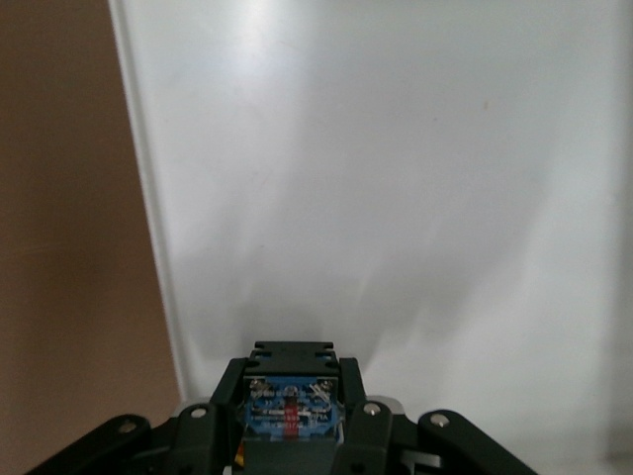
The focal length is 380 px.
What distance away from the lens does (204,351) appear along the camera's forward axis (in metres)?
0.166

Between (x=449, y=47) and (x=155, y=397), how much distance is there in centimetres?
25.7

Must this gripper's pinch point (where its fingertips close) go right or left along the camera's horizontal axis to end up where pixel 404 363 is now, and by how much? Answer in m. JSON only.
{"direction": "right", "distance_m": 0.050}

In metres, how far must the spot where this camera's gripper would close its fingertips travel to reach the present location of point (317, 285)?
0.041

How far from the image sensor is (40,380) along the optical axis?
0.792 ft

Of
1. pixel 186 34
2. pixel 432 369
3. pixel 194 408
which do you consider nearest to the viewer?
pixel 194 408

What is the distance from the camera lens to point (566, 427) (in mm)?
185

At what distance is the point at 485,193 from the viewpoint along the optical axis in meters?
0.162

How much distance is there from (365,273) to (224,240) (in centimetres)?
6.1

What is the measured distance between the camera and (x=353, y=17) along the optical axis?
146 mm

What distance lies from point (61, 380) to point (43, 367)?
0.014m

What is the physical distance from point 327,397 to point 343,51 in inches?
5.03

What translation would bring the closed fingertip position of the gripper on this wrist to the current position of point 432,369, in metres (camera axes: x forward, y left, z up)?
(0.012, -0.063, 0.000)

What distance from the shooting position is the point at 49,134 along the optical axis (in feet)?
0.708

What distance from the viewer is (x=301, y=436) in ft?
0.423

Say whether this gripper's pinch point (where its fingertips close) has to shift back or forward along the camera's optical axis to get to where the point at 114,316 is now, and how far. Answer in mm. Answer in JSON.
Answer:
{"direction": "forward", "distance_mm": 73}

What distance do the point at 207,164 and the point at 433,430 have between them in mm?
122

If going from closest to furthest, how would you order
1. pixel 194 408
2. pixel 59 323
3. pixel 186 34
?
pixel 194 408, pixel 186 34, pixel 59 323

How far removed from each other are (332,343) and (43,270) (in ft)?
0.616

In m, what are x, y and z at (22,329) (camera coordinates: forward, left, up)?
(0.235, 0.184, -0.056)

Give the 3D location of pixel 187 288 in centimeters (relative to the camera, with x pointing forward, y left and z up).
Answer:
(16.1, 5.5, -2.1)

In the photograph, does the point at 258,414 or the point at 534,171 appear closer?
the point at 258,414

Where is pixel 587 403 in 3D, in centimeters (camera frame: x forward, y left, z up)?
(18.3, -13.0, -7.9)

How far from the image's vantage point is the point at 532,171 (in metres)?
0.162

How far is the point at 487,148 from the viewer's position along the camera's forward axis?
159 mm

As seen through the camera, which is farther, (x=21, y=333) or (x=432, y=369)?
(x=21, y=333)

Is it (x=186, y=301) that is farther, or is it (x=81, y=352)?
(x=81, y=352)
